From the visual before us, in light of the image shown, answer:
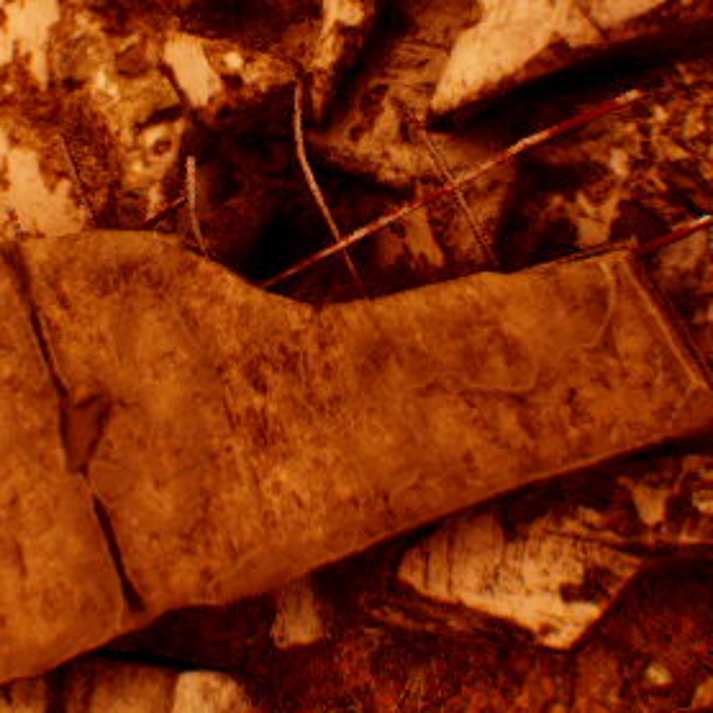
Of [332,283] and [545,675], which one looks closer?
[545,675]

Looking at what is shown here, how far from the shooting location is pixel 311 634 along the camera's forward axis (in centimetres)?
396

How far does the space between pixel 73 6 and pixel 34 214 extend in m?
1.43

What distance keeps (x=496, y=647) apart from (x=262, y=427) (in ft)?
4.23

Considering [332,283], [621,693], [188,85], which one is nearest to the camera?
[621,693]

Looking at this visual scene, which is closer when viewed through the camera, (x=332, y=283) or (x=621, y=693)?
(x=621, y=693)

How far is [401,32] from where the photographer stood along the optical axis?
3.91 m

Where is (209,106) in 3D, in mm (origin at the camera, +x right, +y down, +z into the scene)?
(-691, -1171, 3616)

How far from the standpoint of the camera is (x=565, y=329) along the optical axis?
2.90 meters

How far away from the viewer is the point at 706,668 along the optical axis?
11.5ft

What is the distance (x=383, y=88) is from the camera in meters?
3.86

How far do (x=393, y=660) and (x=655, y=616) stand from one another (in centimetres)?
107

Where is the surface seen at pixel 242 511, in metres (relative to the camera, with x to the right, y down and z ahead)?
(-0.48, 0.59, 3.49)

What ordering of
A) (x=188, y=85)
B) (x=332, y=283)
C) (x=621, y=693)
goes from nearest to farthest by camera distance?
1. (x=621, y=693)
2. (x=188, y=85)
3. (x=332, y=283)

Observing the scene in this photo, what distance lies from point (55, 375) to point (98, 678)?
1.63 m

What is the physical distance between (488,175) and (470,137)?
0.77 feet

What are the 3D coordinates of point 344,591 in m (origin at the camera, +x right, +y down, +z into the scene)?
(-0.08, 1.01, 3.99)

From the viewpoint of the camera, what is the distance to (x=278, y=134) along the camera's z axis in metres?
3.96

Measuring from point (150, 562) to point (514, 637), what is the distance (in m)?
1.52

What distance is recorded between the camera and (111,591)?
3774 mm

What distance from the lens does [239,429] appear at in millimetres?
3462

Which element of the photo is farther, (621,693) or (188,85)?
(188,85)

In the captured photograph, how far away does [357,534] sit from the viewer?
330 cm
